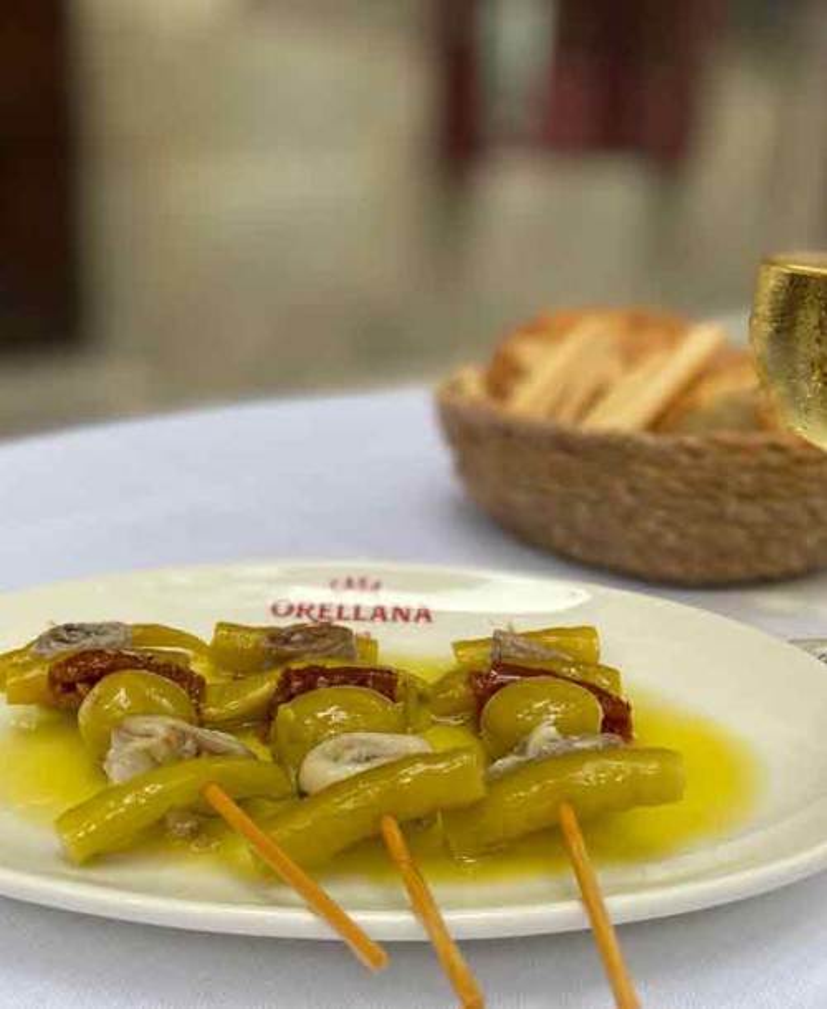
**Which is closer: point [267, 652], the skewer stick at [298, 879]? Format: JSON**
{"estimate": "skewer stick at [298, 879]"}

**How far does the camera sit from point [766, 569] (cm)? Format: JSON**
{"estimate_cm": 78.4}

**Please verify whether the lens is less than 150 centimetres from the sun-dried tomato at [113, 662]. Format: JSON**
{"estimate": true}

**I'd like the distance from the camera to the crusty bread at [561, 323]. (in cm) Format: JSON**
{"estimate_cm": 92.5}

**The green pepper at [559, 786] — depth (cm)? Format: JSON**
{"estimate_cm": 56.2}

